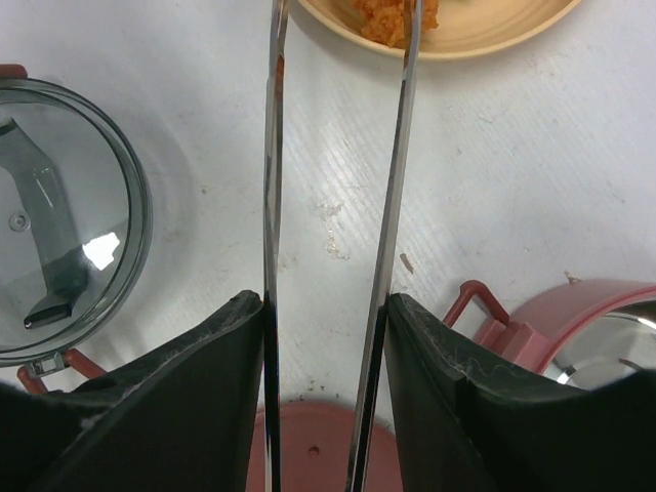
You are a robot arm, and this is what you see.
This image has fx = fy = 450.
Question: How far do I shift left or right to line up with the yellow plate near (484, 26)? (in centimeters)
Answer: right: 8.9 centimeters

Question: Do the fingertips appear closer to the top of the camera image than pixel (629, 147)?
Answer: no

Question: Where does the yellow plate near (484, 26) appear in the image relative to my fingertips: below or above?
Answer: above

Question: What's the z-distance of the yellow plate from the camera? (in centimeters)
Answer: about 24.9 centimeters

